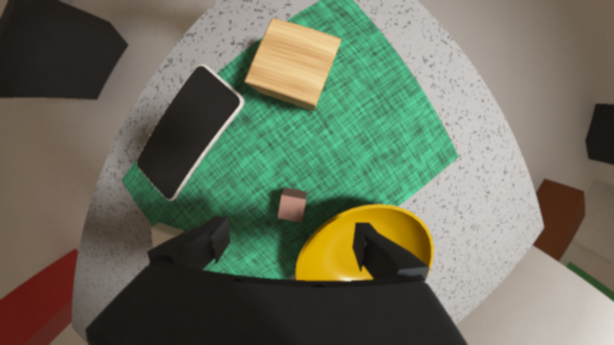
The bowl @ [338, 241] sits 0.229 m from the camera.
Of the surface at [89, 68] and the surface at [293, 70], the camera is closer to the surface at [293, 70].
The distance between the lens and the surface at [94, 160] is 0.974 m.
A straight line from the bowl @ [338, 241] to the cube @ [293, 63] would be 0.178 m long.
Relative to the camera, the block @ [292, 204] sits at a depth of 0.197 m.
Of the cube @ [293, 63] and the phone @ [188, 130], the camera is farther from the phone.
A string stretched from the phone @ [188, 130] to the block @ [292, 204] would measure 0.129 m.
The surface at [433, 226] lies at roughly 0.232 m from the camera.
